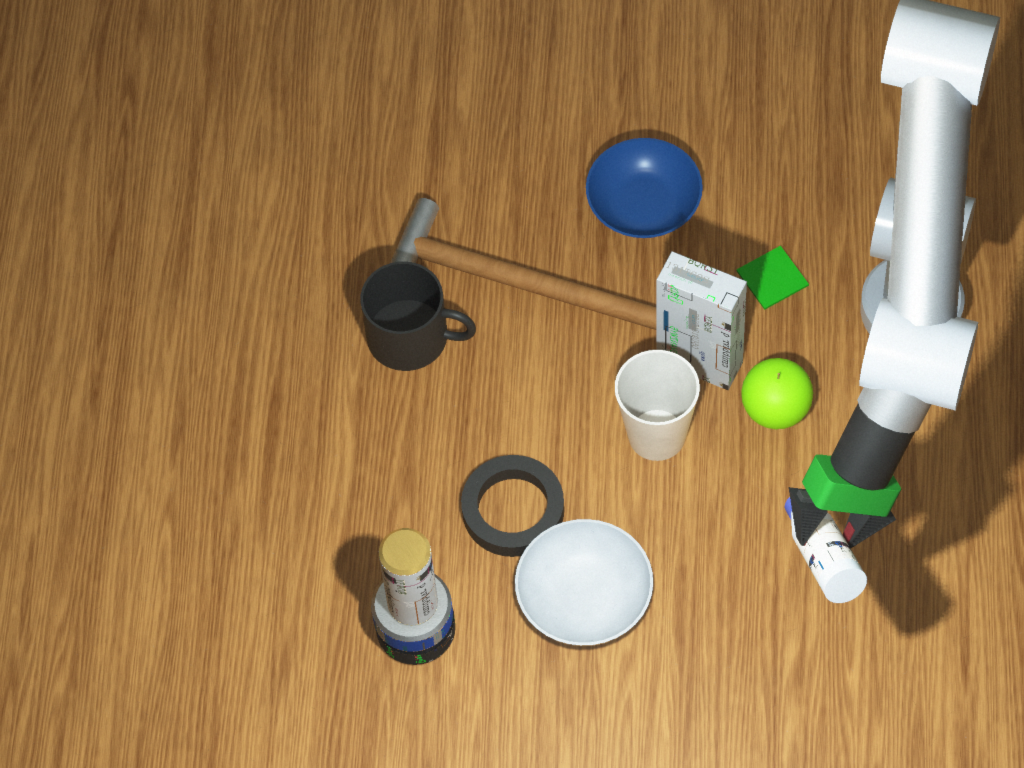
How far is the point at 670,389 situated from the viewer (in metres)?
3.629

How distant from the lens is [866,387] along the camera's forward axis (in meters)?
3.180

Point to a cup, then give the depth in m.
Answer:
[657, 402], 3.656 m

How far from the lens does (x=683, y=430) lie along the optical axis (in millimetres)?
3588

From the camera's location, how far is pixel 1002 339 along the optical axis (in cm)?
369.7

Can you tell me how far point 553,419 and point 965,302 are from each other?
18.96 inches

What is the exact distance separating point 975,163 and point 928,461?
38.6 centimetres

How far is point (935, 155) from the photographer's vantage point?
123.32 inches

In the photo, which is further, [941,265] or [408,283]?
[408,283]

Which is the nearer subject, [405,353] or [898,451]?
[898,451]

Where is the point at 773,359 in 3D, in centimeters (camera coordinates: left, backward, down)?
(-28.5, -362.7, -2.7)

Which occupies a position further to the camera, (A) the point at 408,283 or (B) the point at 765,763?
(A) the point at 408,283

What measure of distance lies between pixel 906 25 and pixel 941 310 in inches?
10.63

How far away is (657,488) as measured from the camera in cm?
362.8

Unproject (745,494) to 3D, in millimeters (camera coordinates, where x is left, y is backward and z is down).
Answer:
(-254, -3621, 120)

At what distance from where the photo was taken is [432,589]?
344.0 centimetres

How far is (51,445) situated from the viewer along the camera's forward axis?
3.681 meters

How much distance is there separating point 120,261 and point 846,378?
0.833 meters
